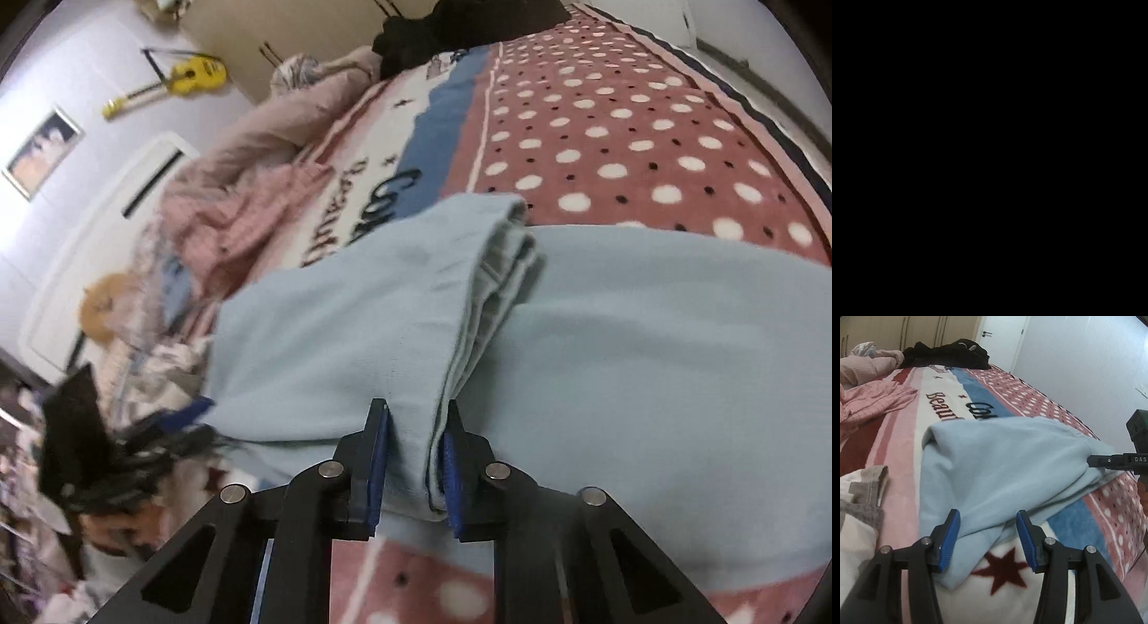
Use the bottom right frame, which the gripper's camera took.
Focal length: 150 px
**Now find how far the patterned bed blanket located at (x=906, y=449) is from the spot at pixel (x=933, y=500). [centimetres]**
11.1 cm

**What's the depth to the patterned bed blanket located at (x=906, y=449) (centimetres)?**
18.3 cm

**Camera-to-spot at pixel (x=1014, y=565) range (centimetres)?**
11.2 cm

**In this image, which is closer: the spot at pixel (x=1008, y=532) or the spot at pixel (x=885, y=434)?**
the spot at pixel (x=1008, y=532)

